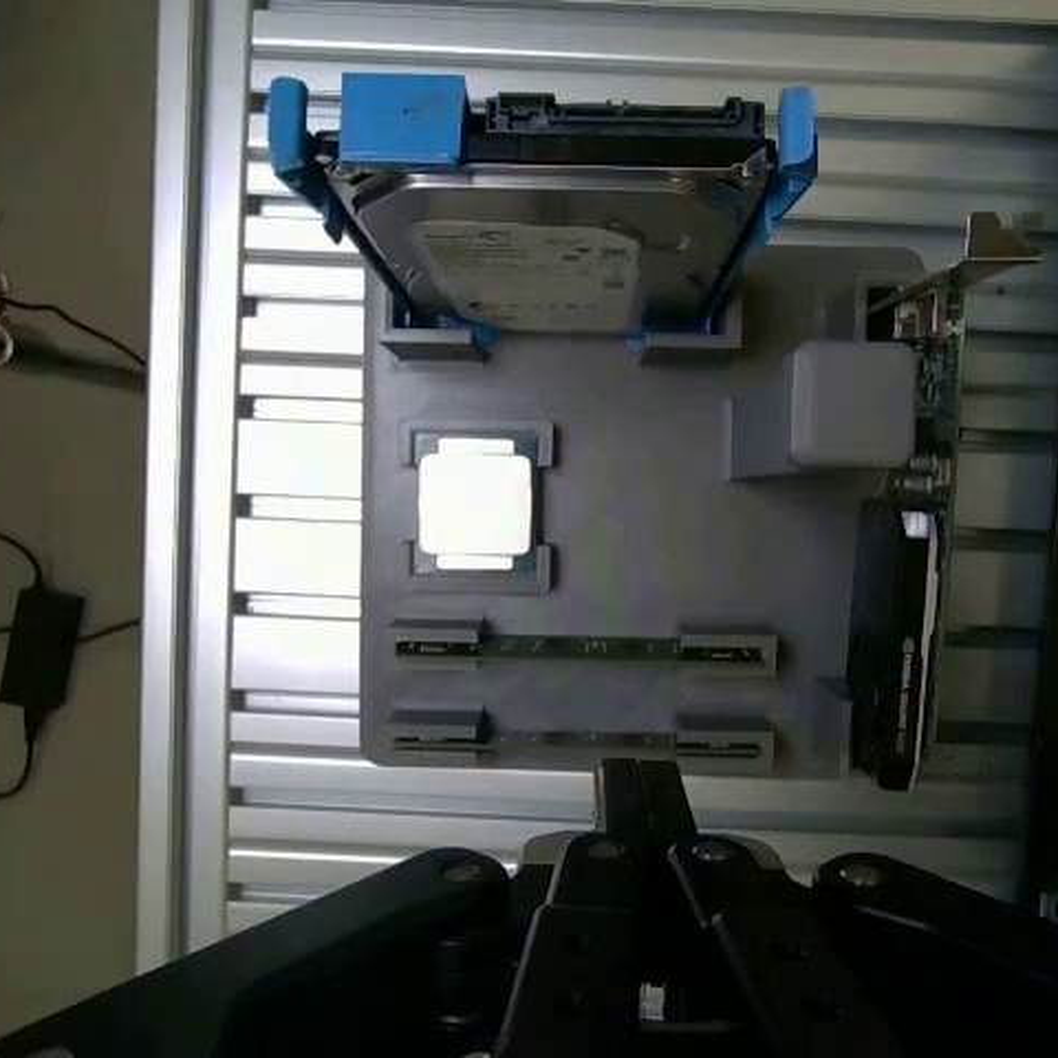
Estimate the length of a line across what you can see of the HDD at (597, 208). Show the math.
Physical size ~ 11.3 cm
Opposite edges: (302, 197), (784, 215)
Size in the image = sqrt((784 - 302)**2 + (215 - 197)**2) = 482 px
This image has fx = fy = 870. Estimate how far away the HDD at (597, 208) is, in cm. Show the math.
Distance = focal length * physical size / size in the image = 870 * 11.3 / 482 = 20.4 cm
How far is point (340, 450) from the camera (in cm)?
34.6
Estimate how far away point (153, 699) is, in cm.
35.0
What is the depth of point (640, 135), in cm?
18.6
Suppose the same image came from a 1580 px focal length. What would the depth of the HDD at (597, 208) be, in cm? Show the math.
Distance = focal length * physical size / size in the image = 1580 * 11.3 / 482 = 37.0 cm
